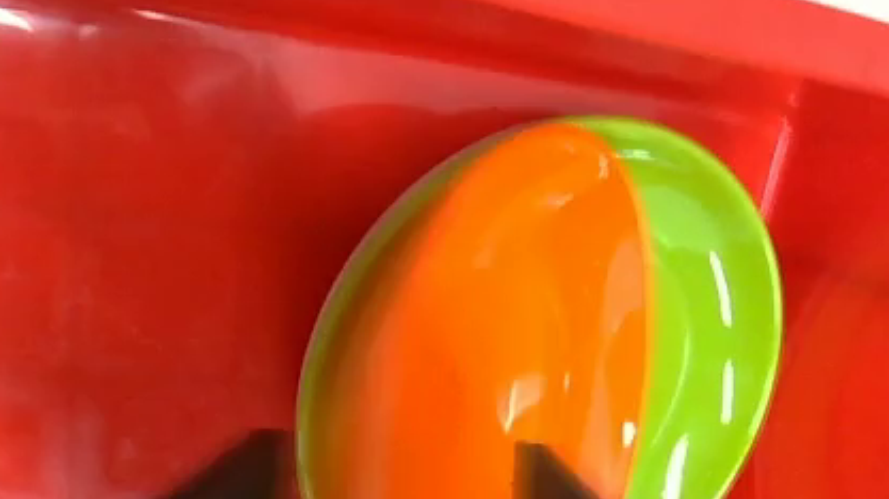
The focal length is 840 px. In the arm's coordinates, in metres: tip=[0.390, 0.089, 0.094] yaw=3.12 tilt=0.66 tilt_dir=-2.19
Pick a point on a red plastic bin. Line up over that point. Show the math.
Red plastic bin: at (90, 99)
Where the gripper would land: (344, 398)
Offset right in the picture ~ -0.040 m
Offset up in the picture ~ 0.058 m
Picture right, in the arm's axes = (cos(yaw), sin(yaw)) = (cos(3.12), sin(3.12)) = (-1.000, 0.022)
Picture up, in the arm's axes = (-sin(yaw), cos(yaw)) = (-0.022, -1.000)
Move = offset right * picture right + offset up * picture up = -0.040 * (-1.000, 0.022) + 0.058 * (-0.022, -1.000) = (0.039, -0.059) m
Goal = tip + move = (0.390, 0.089) + (0.039, -0.059) = (0.429, 0.030) m
Length of the move = sqrt(0.039**2 + (-0.059)**2) = 0.071 m
Already lined up (within 0.02 m)? 0.071 >= 0.02, so no
